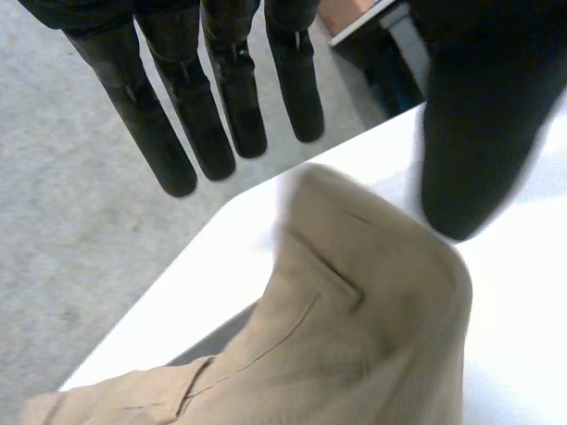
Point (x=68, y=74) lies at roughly 0.74 m from the camera.
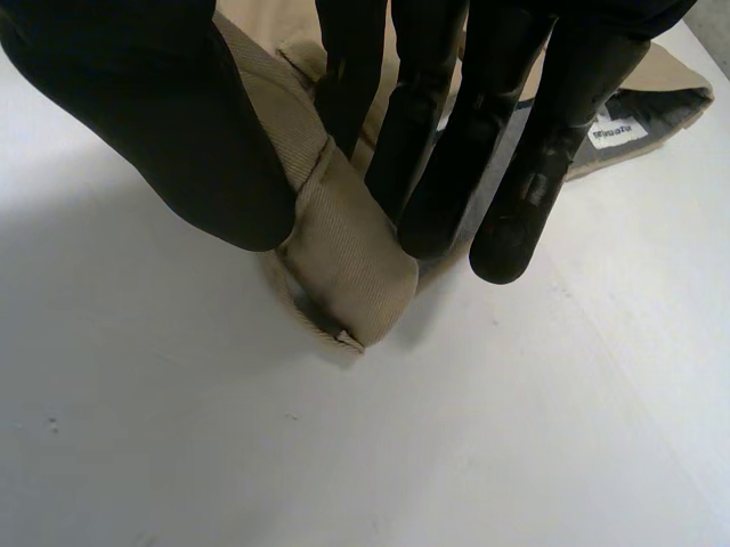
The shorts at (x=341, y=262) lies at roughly 0.12 m from the camera.
